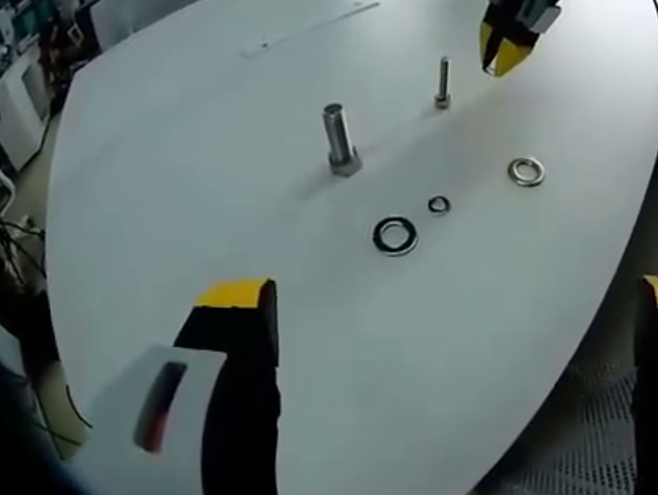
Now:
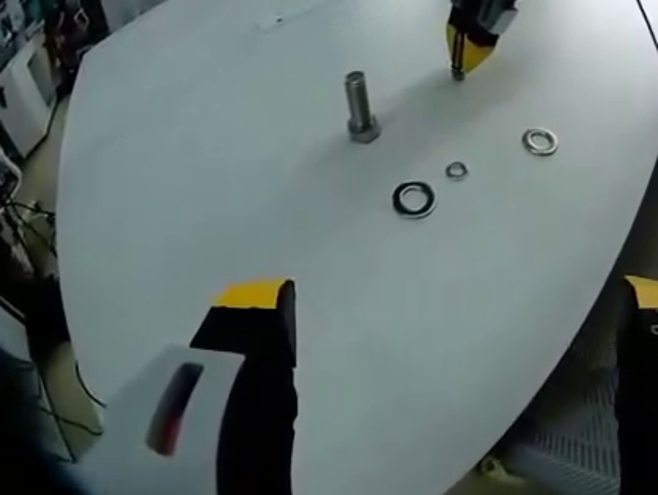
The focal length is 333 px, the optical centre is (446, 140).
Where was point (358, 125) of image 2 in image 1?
[338, 158]
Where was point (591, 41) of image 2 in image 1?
[580, 63]
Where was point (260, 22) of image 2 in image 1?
[247, 47]
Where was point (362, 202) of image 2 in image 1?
[343, 238]
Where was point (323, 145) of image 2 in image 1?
[304, 178]
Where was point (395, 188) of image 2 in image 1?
[376, 224]
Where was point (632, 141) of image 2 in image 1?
[622, 166]
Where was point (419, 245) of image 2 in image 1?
[400, 282]
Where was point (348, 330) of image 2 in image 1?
[329, 368]
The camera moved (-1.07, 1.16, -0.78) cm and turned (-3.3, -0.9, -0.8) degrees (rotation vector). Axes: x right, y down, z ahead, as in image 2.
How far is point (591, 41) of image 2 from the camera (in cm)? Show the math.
Match in image 1: (580, 63)
Lens distortion: too large to triangulate
Depth: about 48.2 cm
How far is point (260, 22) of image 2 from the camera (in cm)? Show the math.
Match in image 1: (247, 47)
Lens distortion: too large to triangulate
Depth: about 49.1 cm
